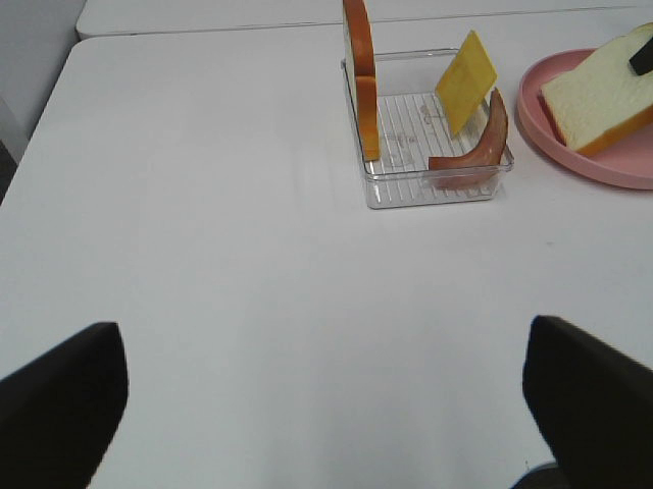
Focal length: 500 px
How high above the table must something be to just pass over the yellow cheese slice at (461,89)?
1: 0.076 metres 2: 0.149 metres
1
